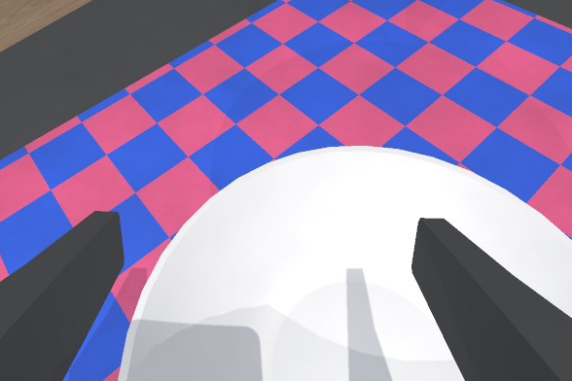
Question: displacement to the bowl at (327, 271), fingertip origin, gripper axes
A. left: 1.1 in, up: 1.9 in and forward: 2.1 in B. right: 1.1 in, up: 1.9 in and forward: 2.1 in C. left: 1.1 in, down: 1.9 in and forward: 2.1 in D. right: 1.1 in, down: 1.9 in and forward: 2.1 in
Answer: D.

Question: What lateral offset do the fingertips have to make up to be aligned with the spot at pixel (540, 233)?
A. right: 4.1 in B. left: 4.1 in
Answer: A.

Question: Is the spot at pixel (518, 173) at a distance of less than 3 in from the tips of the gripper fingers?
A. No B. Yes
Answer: A.

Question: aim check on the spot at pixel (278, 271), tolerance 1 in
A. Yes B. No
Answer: B.

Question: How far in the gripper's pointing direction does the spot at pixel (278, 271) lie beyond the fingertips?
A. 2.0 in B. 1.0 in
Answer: A.

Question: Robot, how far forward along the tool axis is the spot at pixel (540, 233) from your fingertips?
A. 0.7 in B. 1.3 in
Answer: B.

